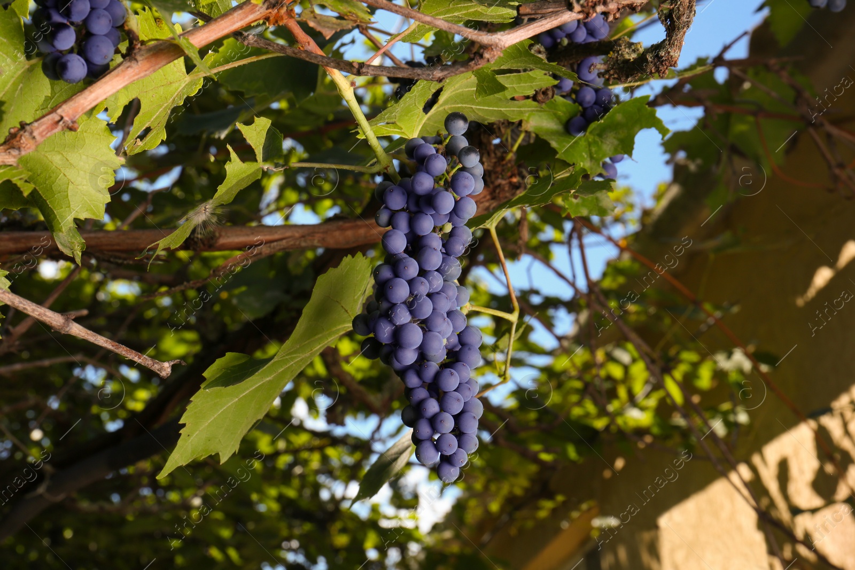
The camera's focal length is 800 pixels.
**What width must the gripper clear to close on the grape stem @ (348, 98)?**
roughly 0.006 m

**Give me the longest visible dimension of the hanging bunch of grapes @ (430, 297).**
My estimate is 0.190 m.

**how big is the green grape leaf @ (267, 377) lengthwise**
My estimate is 0.167 m.

